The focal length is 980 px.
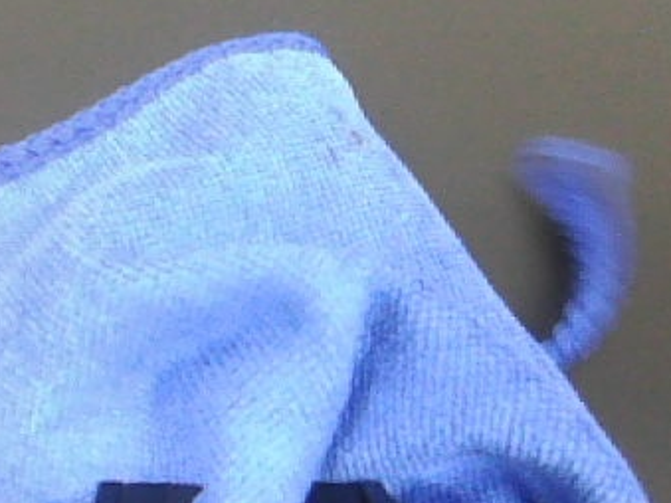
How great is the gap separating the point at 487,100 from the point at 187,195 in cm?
6.7

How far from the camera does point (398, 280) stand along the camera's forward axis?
148 mm

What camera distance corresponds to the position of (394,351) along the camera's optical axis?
143 mm

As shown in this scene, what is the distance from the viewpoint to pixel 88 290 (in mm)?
142

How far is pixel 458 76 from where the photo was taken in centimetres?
19.3

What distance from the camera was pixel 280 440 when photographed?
109mm

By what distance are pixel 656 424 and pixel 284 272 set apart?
0.07 meters

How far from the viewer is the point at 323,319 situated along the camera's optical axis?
0.442 feet

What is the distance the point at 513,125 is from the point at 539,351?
0.185 feet

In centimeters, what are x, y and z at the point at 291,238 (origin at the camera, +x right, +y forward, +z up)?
(-0.7, 15.2, 0.2)

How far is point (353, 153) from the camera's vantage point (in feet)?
0.53

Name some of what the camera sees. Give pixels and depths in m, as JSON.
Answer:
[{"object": "blue cloth", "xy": [204, 369], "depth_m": 0.138}]

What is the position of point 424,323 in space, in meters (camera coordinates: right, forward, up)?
(0.013, 0.144, -0.011)

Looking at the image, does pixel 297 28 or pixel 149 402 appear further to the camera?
pixel 297 28

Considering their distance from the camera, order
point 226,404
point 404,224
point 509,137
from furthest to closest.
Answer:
1. point 509,137
2. point 404,224
3. point 226,404

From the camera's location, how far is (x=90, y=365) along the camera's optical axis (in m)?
0.14

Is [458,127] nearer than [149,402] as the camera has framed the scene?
No

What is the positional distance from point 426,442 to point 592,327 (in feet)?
0.15
